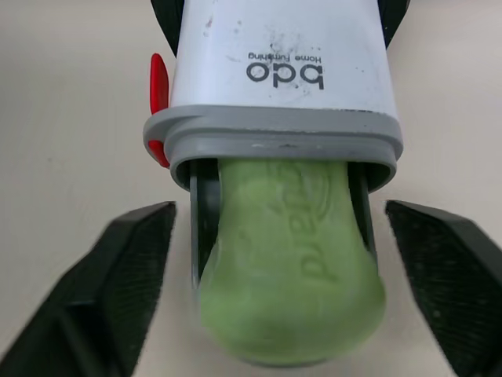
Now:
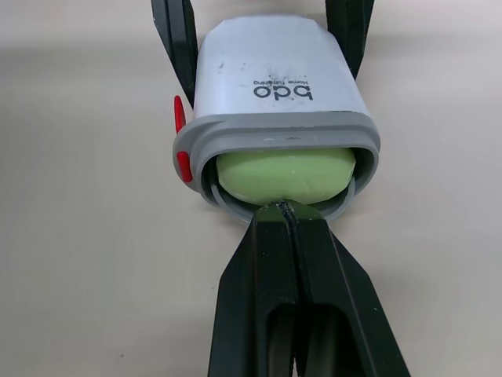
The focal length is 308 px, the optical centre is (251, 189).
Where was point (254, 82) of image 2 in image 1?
[249, 55]
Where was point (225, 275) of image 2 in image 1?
on the gripper
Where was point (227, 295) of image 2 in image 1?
on the gripper
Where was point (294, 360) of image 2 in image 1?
out of view
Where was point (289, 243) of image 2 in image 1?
on the gripper
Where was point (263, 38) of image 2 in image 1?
out of view
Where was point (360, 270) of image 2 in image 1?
on the gripper
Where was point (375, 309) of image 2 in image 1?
on the gripper
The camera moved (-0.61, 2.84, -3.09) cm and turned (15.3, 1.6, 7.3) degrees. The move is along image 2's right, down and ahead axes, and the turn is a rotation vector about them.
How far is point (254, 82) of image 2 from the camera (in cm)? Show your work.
Match in image 1: (249, 55)
Lens distortion: small
With the camera's turn undone = (249, 55) rotated by (-15.3, -1.6, -7.3) degrees = (230, 146)
Shift in y = 146 − 82 = 64 px
Pixels from centre = 146 − 189 = -43 px
Depth = (focal length × move down − pixels from centre × move ahead) / shift = (308 × 2.84 − (-43) × (-3.09)) / 64 = (874.72 − 132.87) / 64 = 741.85 / 64 = 11.6 cm
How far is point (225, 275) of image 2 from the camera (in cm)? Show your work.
Match in image 1: it moves with the camera, so can't triangulate
Depth by eye ≈ 6.7 cm
